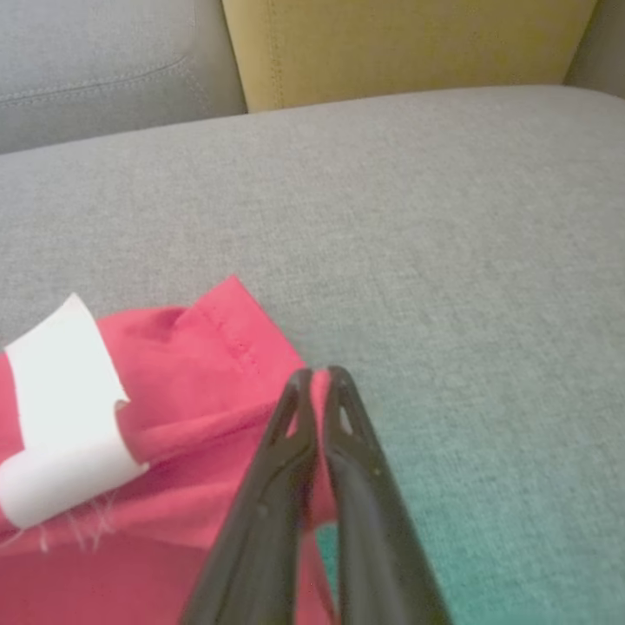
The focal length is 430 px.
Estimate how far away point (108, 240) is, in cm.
19.6
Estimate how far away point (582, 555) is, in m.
0.12
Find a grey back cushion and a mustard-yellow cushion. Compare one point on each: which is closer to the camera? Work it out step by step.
Grey back cushion: at (496, 246), depth ≈ 19.0 cm
Mustard-yellow cushion: at (326, 50), depth ≈ 33.4 cm
Compare the depths: 19.0 < 33.4
Answer: grey back cushion
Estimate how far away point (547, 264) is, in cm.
18.5
